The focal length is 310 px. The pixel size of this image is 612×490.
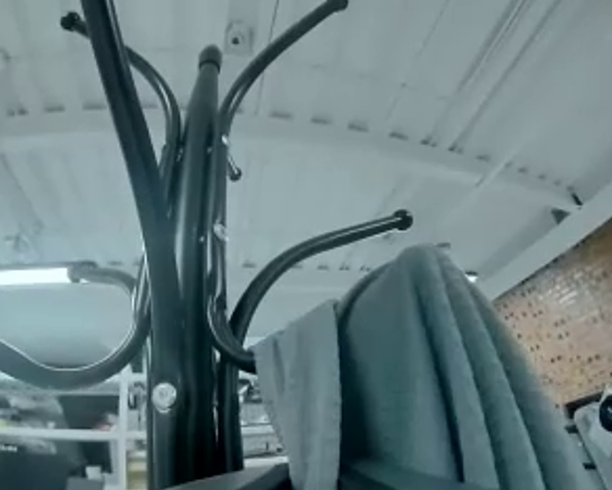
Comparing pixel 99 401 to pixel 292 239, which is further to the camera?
pixel 99 401

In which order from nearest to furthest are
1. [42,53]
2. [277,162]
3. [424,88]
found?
1. [42,53]
2. [424,88]
3. [277,162]

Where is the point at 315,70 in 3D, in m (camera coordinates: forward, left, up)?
(1.527, -0.051, 0.876)

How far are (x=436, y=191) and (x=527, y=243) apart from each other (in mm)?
1434

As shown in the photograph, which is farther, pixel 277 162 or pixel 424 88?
pixel 277 162

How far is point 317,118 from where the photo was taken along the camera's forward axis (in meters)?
1.766

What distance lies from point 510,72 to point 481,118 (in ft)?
1.106

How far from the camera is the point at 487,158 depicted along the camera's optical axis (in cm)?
212.8

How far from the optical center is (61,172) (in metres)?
1.704

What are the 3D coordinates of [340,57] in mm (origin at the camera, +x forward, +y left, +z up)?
(1485, -172, 924)

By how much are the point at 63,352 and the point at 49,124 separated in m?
2.825

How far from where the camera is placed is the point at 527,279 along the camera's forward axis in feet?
9.458

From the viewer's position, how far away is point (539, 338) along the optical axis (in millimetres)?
2630

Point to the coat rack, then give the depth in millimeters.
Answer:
[183, 285], 160 millimeters

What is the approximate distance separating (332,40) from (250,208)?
124.4cm

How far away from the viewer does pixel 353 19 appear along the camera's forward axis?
1.334 meters

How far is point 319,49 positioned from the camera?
1440mm

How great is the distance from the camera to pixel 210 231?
7.49 inches
